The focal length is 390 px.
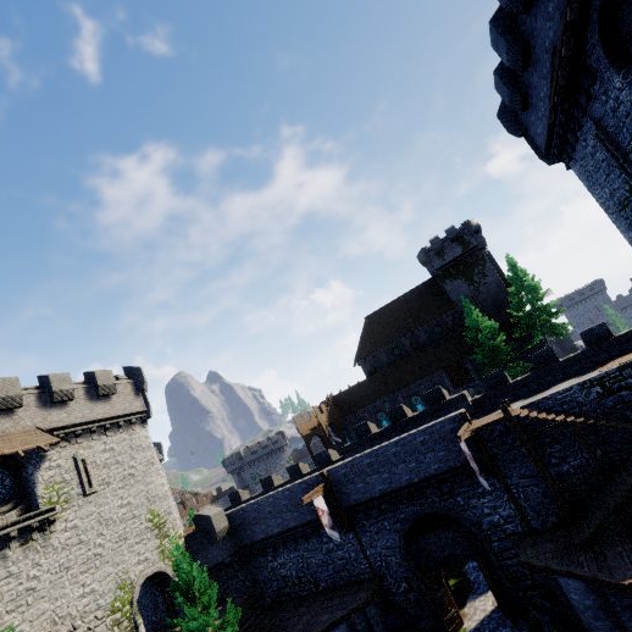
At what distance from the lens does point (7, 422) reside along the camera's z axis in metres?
21.2

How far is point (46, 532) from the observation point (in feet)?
66.7

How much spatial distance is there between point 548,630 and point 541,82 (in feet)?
76.2

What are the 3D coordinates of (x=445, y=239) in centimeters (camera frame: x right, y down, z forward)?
(1627, -944, 4971)

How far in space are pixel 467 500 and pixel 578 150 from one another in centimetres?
1827

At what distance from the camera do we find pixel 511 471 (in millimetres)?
21136

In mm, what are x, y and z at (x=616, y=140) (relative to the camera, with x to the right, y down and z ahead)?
(9914, -5740, 13319)

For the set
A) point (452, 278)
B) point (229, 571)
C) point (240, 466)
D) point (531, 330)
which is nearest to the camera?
point (229, 571)

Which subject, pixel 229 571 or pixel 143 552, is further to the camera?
pixel 229 571

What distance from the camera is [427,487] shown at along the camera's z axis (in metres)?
23.1

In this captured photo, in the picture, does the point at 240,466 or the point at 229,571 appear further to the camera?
the point at 240,466

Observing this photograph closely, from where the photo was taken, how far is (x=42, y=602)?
1867cm

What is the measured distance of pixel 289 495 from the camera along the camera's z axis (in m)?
26.7

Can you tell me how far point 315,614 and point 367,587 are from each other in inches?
138

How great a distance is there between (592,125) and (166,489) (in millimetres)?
30892

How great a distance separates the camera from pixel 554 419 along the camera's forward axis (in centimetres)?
1897

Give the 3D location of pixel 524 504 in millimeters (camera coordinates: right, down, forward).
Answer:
(11074, 10089, 20787)

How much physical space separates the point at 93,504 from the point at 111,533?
209cm

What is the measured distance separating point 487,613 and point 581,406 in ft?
44.3

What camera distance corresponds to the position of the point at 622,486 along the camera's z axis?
1643cm

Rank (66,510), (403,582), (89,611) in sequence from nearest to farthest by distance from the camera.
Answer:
(89,611) < (66,510) < (403,582)

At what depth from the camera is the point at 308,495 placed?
22913mm

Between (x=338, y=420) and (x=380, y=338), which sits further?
(x=380, y=338)
